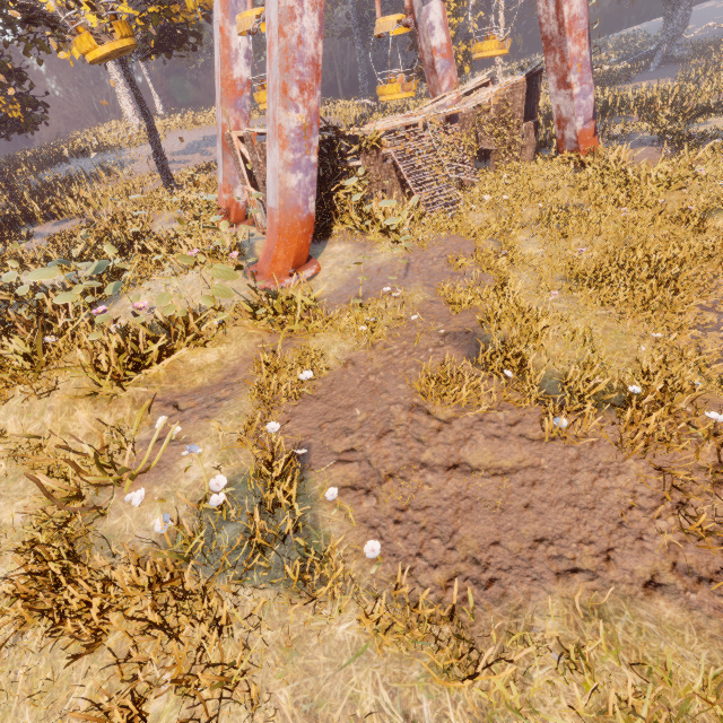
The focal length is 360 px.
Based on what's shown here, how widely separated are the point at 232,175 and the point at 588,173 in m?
16.0

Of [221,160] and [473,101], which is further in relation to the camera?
[221,160]

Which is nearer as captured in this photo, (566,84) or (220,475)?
(220,475)

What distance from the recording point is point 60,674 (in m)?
4.06

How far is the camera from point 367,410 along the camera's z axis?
6.55 meters

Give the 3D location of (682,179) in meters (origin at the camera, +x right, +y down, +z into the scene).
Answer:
(11.54, -6.55, 12.98)

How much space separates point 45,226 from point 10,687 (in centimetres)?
2696

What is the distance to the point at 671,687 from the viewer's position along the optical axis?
3.09 metres

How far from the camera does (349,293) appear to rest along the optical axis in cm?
1043

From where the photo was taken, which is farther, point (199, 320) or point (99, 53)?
point (99, 53)

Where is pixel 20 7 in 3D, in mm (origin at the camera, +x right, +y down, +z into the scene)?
(-16680, -17344, 17703)

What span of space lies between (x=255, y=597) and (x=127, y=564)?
1.91 m

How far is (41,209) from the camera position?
2394cm

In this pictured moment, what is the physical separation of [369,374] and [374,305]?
2.23 meters

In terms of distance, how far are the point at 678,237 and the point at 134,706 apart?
1489cm

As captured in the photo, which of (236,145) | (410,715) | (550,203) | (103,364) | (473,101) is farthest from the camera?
(473,101)

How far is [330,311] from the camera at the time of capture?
8977 mm

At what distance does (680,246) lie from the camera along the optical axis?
9617 millimetres

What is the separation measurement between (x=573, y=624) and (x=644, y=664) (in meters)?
0.58

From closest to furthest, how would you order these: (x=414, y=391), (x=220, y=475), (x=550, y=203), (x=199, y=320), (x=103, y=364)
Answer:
(x=220, y=475) < (x=414, y=391) < (x=103, y=364) < (x=199, y=320) < (x=550, y=203)

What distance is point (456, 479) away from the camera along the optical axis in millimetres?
5184

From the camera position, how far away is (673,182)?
1256 cm

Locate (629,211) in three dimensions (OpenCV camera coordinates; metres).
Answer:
(9.03, -5.04, 12.17)
